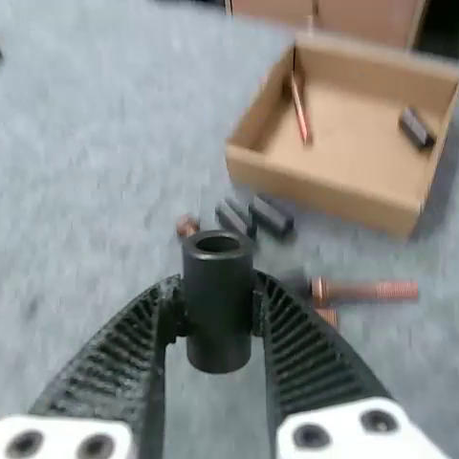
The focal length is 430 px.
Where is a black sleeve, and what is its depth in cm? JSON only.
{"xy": [218, 316], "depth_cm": 11.9}
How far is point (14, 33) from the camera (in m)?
0.520
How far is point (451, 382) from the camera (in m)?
0.266
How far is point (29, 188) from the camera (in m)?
0.383
